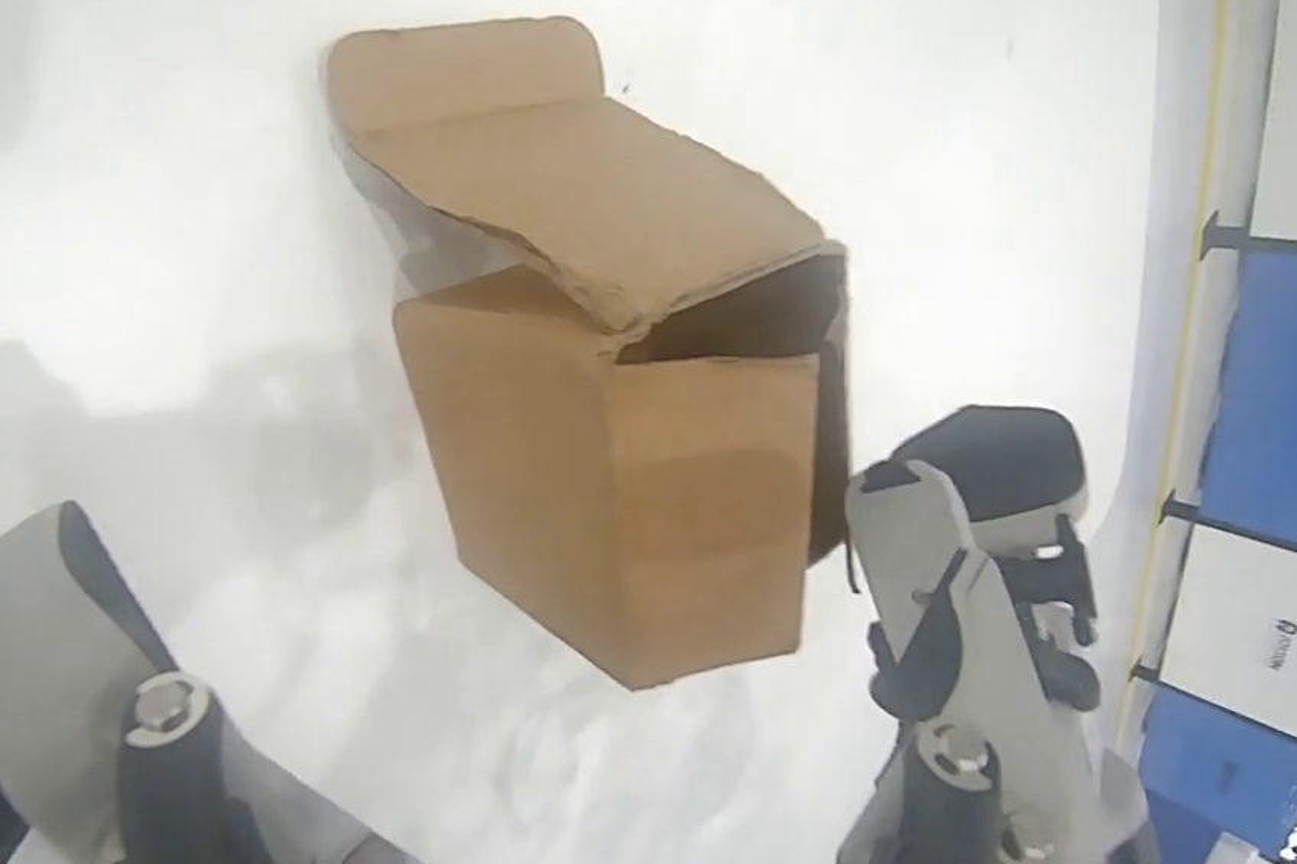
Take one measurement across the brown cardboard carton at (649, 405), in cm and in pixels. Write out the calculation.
Physical size ≈ 16.8 cm
Edge pixels: (542, 20), (722, 664)
Size in the image = sqrt((722 - 542)^2 + (664 - 20)^2) = 669 px
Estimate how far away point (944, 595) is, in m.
0.143
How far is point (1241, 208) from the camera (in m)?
2.503
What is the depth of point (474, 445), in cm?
18.0
